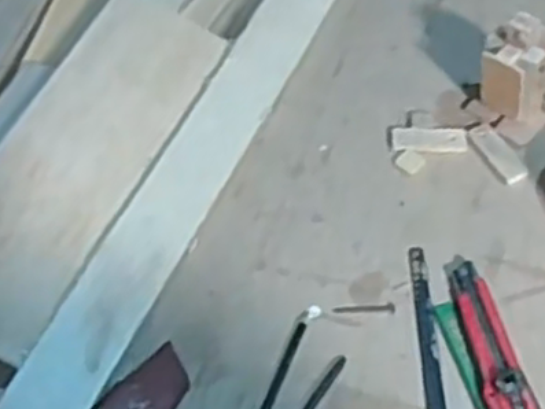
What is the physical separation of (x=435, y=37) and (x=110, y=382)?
0.474 meters

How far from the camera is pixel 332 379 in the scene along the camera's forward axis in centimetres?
73.2

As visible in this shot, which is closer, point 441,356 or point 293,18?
point 441,356

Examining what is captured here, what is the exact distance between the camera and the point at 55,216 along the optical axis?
0.768 meters

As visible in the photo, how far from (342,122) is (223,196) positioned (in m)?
0.138

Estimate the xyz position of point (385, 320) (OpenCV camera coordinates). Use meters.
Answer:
(0.090, 0.093, 0.758)

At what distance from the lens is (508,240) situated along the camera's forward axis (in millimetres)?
791

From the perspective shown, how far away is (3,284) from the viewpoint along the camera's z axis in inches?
28.98

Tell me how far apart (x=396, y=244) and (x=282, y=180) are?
12.0 cm

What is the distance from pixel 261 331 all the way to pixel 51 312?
0.164 m

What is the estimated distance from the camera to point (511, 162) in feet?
2.759

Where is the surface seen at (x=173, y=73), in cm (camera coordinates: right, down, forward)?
(-9.0, -12.0, 88.0)

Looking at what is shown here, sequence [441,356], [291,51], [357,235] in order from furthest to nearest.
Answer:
1. [291,51]
2. [357,235]
3. [441,356]

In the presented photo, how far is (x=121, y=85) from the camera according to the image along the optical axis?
0.863 metres

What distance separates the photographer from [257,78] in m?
0.902

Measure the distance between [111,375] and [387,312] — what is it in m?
0.221

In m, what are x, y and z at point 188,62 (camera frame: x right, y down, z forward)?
(-0.077, -0.132, 0.889)

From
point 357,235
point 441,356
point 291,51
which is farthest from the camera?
point 291,51

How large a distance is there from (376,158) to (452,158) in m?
0.068

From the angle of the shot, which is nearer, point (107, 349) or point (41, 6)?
point (107, 349)

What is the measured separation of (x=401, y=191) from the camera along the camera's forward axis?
83.4cm

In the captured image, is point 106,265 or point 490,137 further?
point 490,137

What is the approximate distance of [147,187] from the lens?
81.0 centimetres
